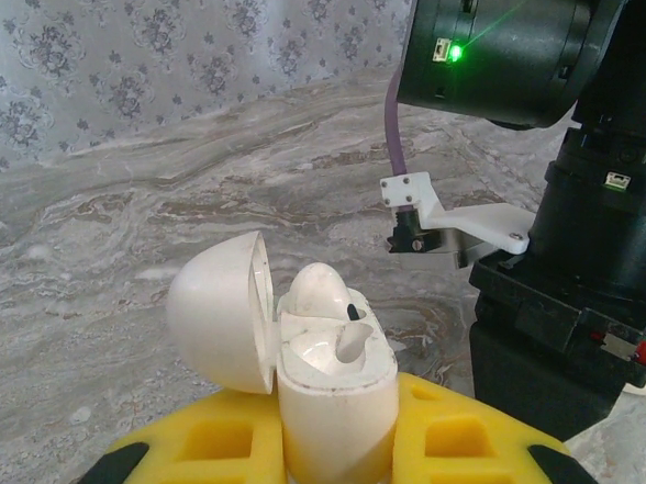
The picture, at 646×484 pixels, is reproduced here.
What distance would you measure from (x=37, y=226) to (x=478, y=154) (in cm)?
43.1

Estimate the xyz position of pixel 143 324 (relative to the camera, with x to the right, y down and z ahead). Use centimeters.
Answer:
(-12.1, 5.5, 29.2)

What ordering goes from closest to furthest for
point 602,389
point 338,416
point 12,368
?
point 338,416, point 602,389, point 12,368

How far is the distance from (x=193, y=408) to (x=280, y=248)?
0.907 ft

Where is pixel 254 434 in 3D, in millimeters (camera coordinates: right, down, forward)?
(-10, 29, 66)

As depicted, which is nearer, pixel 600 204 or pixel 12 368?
pixel 600 204

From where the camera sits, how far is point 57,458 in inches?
8.85

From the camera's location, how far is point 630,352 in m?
0.141

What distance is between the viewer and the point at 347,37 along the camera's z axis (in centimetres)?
66.3

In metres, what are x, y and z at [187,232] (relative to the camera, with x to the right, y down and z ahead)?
(-0.115, -0.008, 0.368)

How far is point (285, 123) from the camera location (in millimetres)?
528

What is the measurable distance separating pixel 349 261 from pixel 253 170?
6.59 inches

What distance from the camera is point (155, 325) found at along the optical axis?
0.954ft

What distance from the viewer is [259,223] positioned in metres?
0.375

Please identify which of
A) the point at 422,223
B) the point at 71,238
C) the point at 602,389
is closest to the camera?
the point at 602,389

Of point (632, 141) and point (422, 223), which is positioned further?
point (422, 223)

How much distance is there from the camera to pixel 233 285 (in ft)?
0.226

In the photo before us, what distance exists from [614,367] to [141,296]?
284mm

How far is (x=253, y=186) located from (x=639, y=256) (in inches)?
13.00

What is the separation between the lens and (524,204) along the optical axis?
1.259 feet

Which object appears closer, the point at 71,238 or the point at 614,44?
the point at 614,44

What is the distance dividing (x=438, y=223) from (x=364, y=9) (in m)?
0.566

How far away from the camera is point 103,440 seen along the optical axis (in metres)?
0.231
